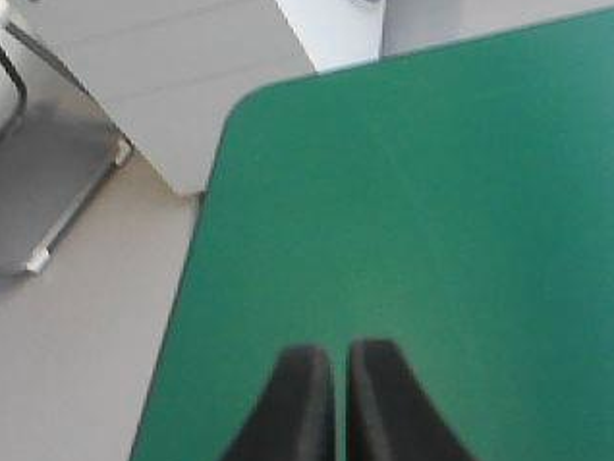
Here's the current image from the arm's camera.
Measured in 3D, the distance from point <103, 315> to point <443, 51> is 1395 mm.
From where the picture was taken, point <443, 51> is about 597 mm away.
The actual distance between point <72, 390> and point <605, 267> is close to 1480 mm.
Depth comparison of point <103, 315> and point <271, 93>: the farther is point <103, 315>.
